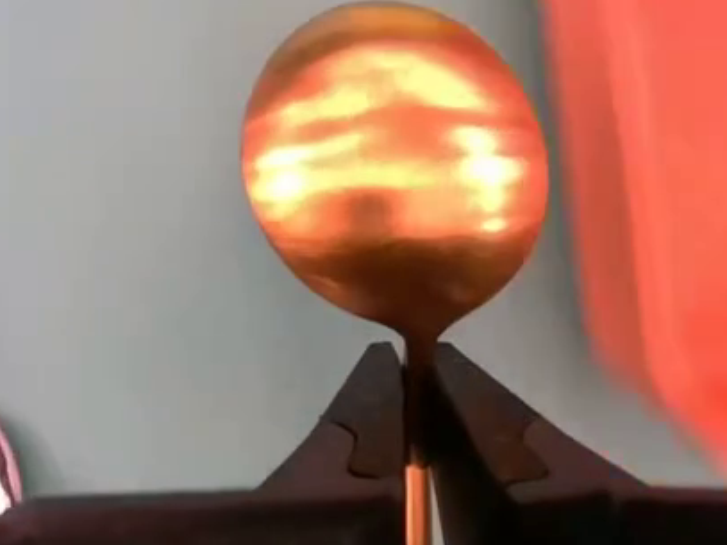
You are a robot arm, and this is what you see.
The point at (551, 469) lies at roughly 0.063 meters from the camera.
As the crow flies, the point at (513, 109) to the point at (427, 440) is 0.054 meters.
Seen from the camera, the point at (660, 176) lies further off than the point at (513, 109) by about 0.088 meters.
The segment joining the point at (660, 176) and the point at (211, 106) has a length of 0.136 meters.
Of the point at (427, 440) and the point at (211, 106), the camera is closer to the point at (427, 440).
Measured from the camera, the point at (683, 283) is 0.184 meters away.
